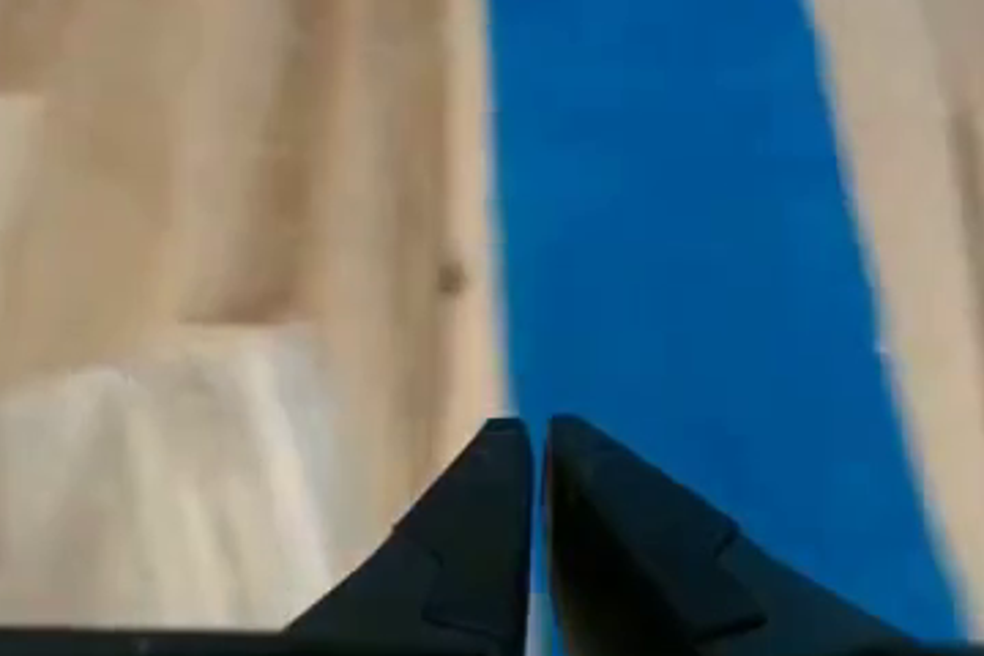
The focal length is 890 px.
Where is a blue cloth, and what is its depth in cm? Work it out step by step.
Pixel: (690, 307)
Opposite edges: (504, 263), (845, 198)
Span in the image = sqrt((845 - 504)**2 + (263 - 198)**2) = 347 px
Real span ~ 10.0 cm
Depth = focal length * real span / span in the image = 890 * 10.0 / 347 = 25.6 cm
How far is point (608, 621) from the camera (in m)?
0.07
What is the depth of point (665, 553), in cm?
6.9
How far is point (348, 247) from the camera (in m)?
0.25
